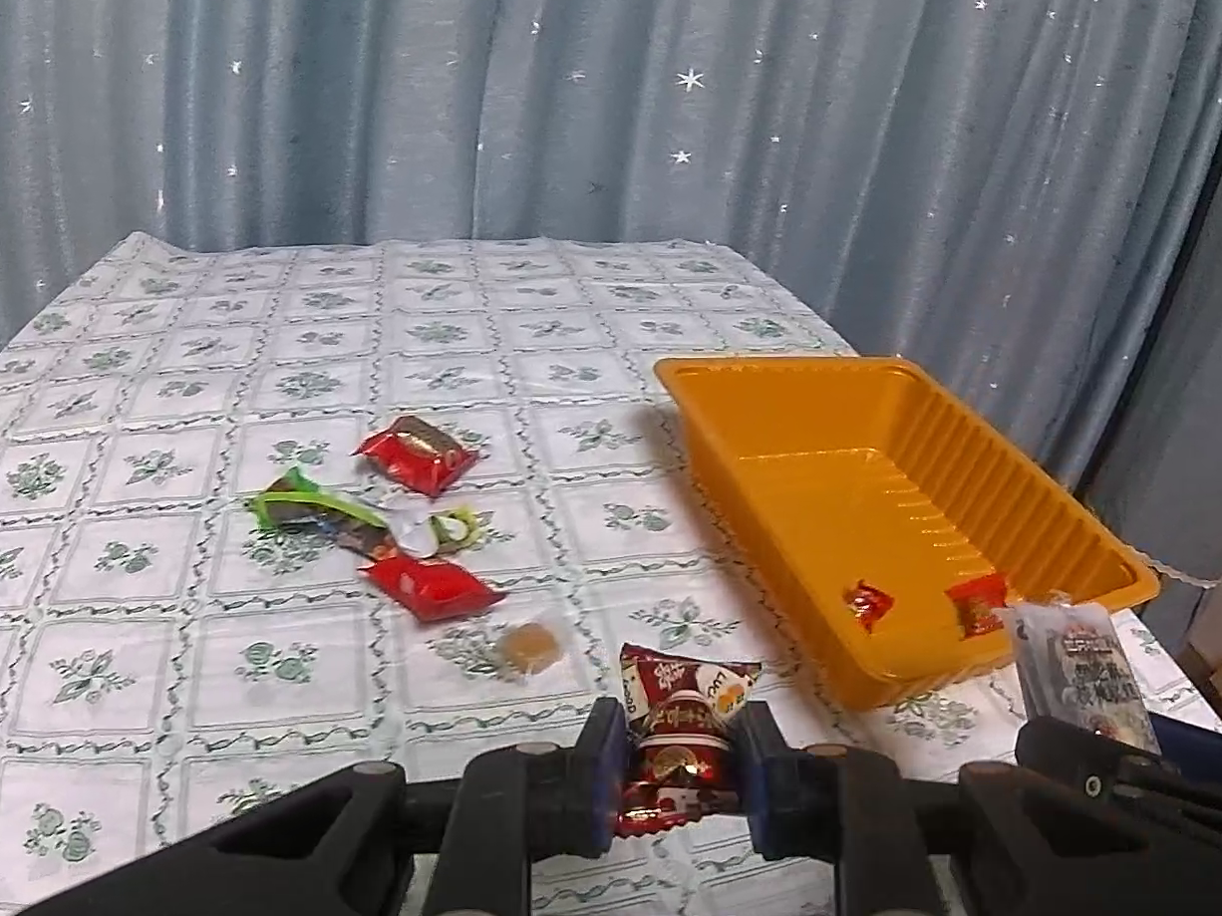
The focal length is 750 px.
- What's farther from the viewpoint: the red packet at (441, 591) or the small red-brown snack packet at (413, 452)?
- the small red-brown snack packet
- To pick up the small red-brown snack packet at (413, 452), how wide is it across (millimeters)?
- 38 mm
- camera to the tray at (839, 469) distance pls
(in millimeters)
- 523 mm
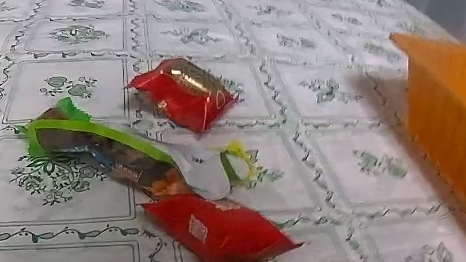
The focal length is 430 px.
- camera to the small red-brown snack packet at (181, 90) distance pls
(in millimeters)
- 259 mm
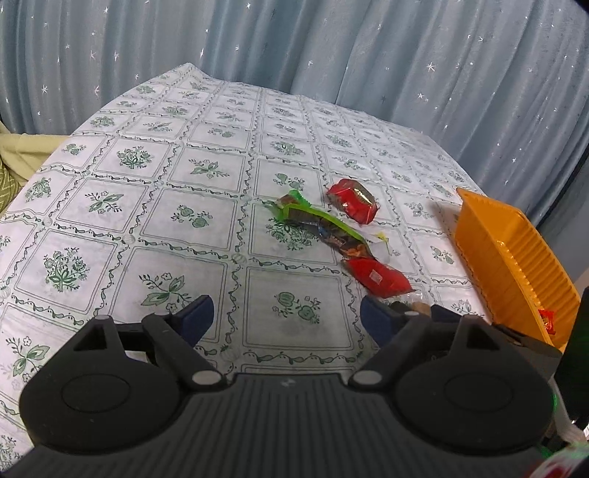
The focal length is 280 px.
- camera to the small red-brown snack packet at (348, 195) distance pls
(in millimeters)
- 311 mm
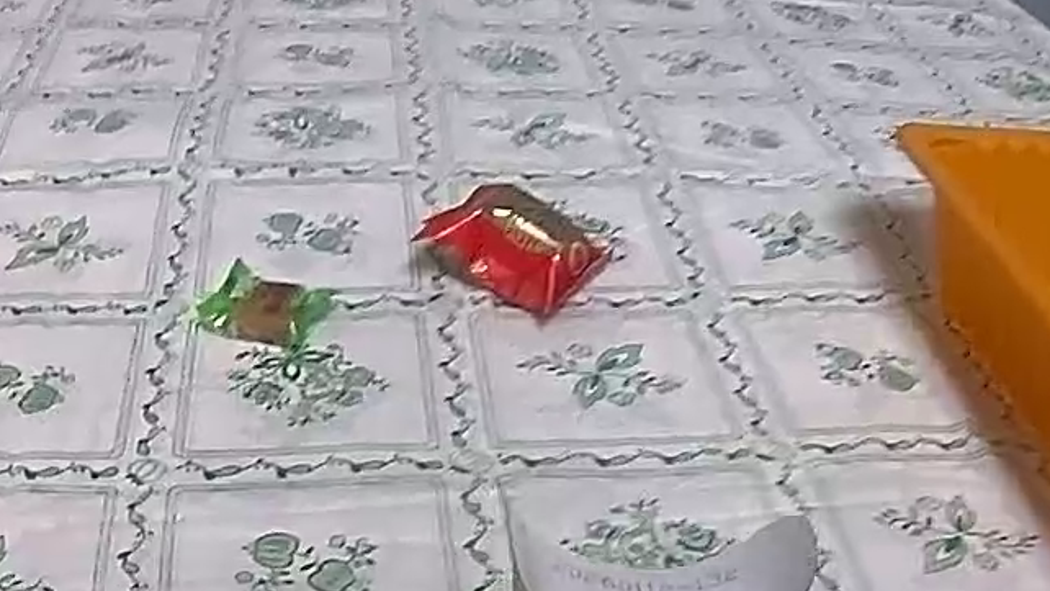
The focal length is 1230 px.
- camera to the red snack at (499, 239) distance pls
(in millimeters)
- 437 mm
